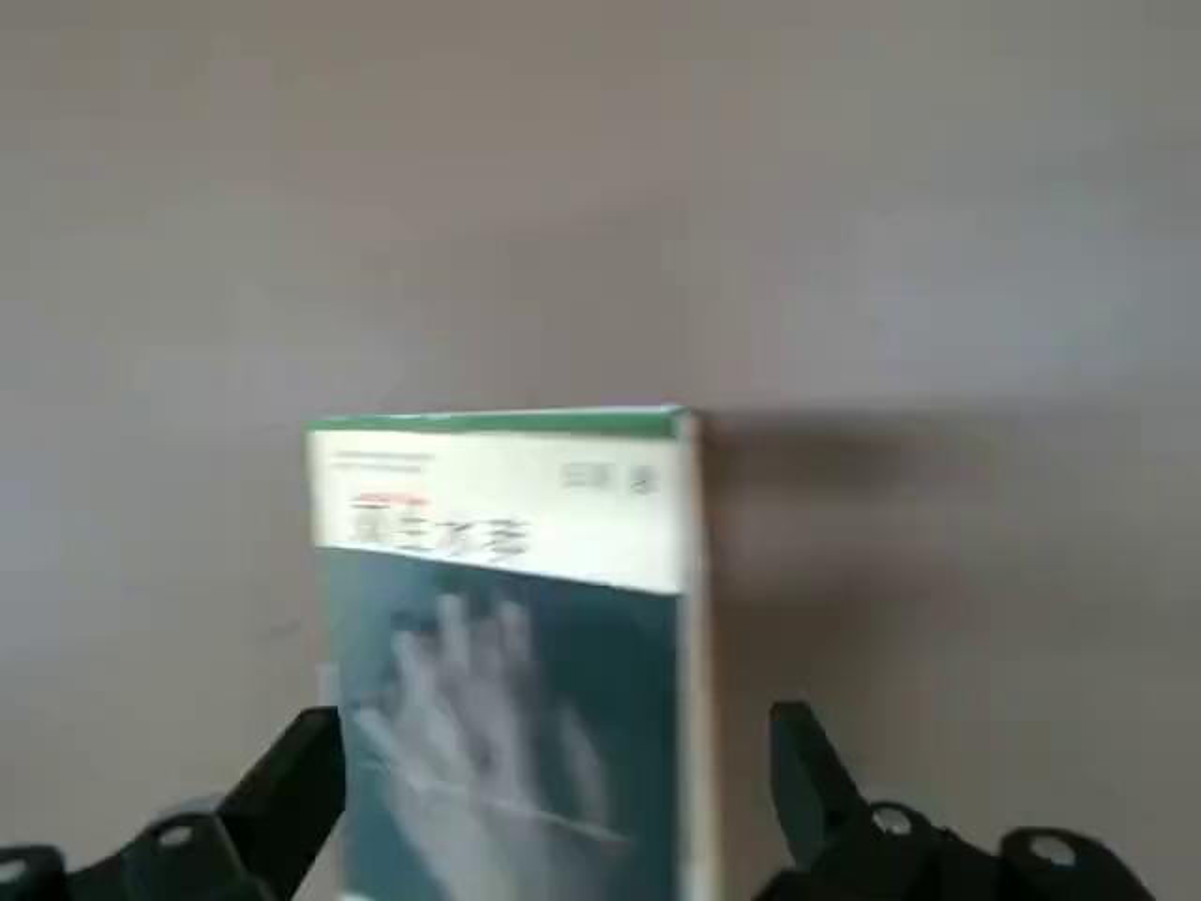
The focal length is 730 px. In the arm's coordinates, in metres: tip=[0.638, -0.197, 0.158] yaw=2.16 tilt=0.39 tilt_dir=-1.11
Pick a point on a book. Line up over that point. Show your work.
Book: pixel (511, 558)
Spot straight below the gripper: (684, 600)
Offset right in the picture ≈ -0.067 m
Offset up in the picture ≈ 0.009 m
Picture right, in the arm's axes = (cos(yaw), sin(yaw)) = (cos(2.16), sin(2.16)) = (-0.556, 0.831)
Picture up, in the arm's axes = (-sin(yaw), cos(yaw)) = (-0.831, -0.556)
Move = offset right · picture right + offset up · picture up = -0.067 · (-0.556, 0.831) + 0.009 · (-0.831, -0.556) = (0.030, -0.061) m
New position = tip + move = (0.638, -0.197) + (0.030, -0.061) = (0.668, -0.258) m
Length of the move = √(0.030² + (-0.061)²) = 0.068 m
Lined up before the move (within 0.02 m)? 0.068 ≥ 0.02, so no
